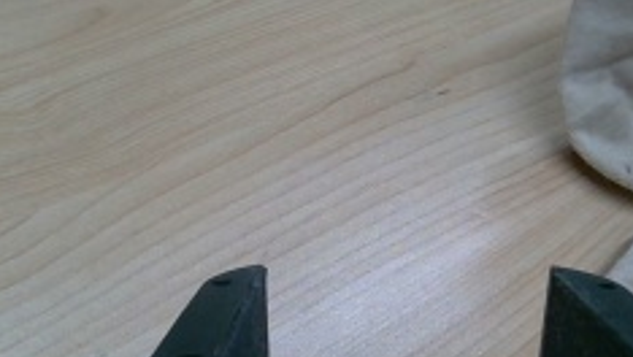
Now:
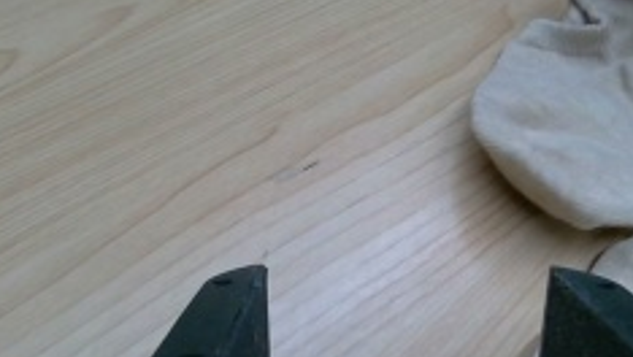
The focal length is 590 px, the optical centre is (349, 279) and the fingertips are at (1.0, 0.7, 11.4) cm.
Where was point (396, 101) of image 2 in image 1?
[515, 51]
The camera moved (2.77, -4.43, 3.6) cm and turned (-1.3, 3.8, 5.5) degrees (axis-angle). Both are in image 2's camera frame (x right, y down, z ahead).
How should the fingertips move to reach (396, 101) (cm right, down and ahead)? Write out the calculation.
In image 1: (515, 51)
Lens distortion: small
Corrected for the turn = (515, 51) rotated by (1.3, -3.8, -5.5) degrees = (452, 26)
Parallax in y = 26 - 101 = -75 px
Pixels from centre = 26 - 279 = -253 px
Depth = (focal length · move down - pixels from centre · move ahead) / parallax = (590 · (-4.43) - (-253) · 3.6) / (-75) = (-2613.7 - (-910.8)) / (-75) = -1702.9 / (-75) = 22.7 cm
Right of the camera = (x - centre x) · depth / focal length = (396 - 349) · 22.7 / 590 = 1.8 cm
Down from the camera = (y - centre y) · depth / focal length = (101 - 279) · 22.7 / 590 = -6.8 cm
From the fingertips = (right, down, depth) - fingertips = (1.8, -6.8, 22.7) - (1.0, 0.7, 11.4) = (0.8, -7.5, 11.3) cm
Between the fingers? no
